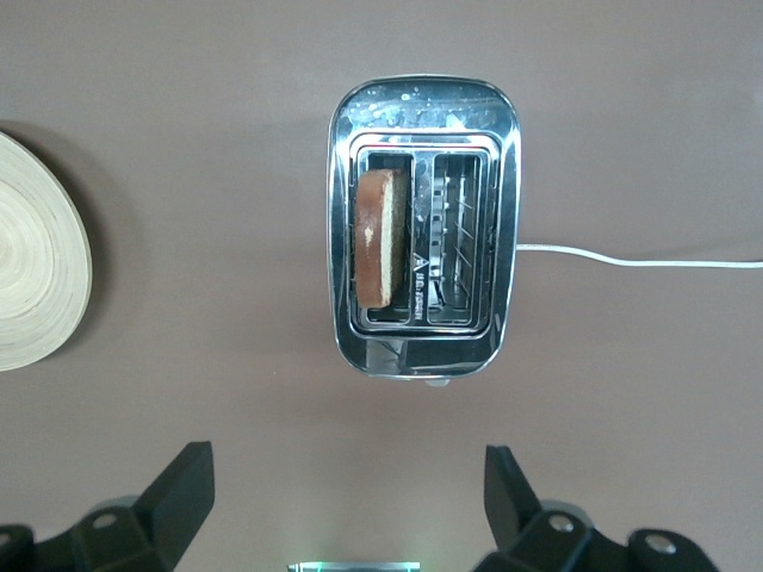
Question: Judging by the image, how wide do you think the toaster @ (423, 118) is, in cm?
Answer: 15.5cm

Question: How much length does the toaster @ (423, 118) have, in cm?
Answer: 25.0cm

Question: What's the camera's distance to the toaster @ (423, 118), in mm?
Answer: 349mm

